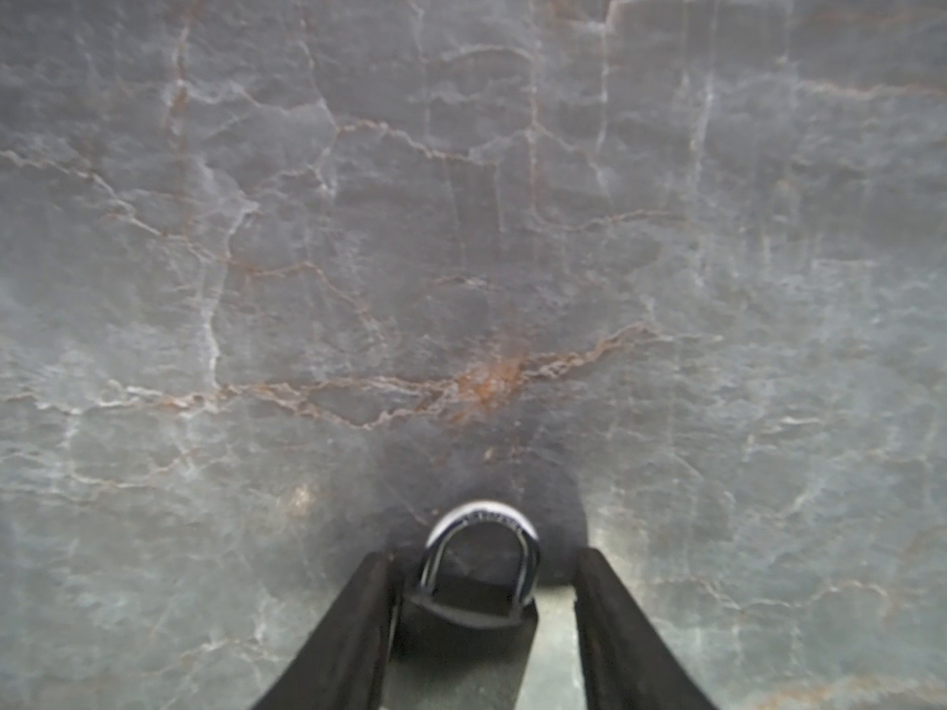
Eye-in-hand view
From the end effector fingertips to the padlock at x=466, y=622 it is 1 cm.
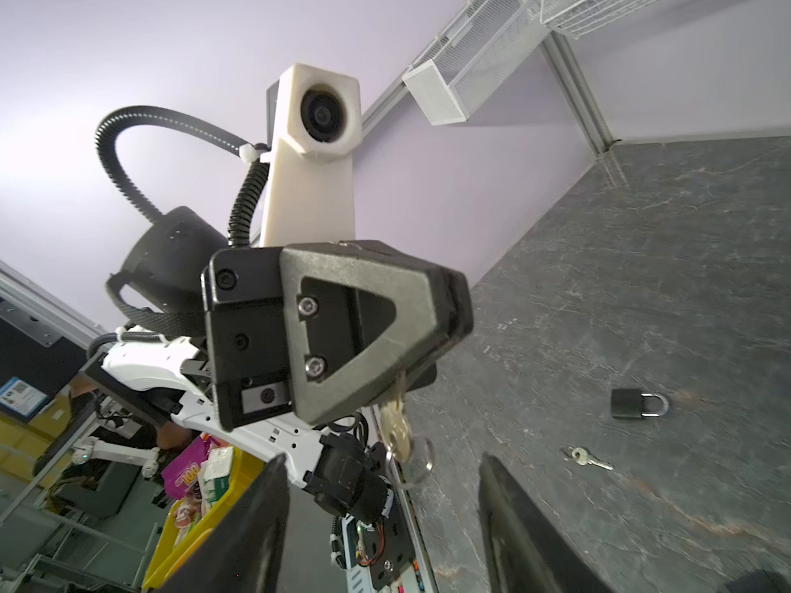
From the end effector fingertips to the dark padlock at x=626, y=398 it is 40 cm.
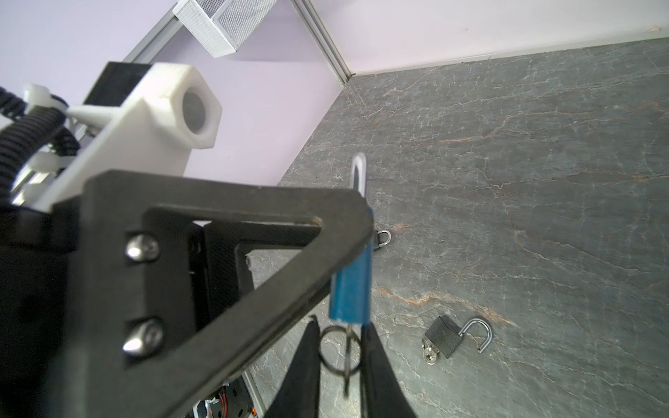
From the end effector fingertips to the padlock at x=442, y=340 it is 24 cm.
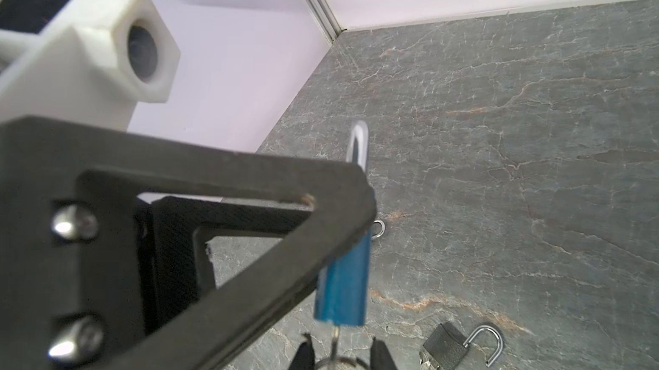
From the end effector fingertips to the padlock at x=442, y=353 it is 22 cm.
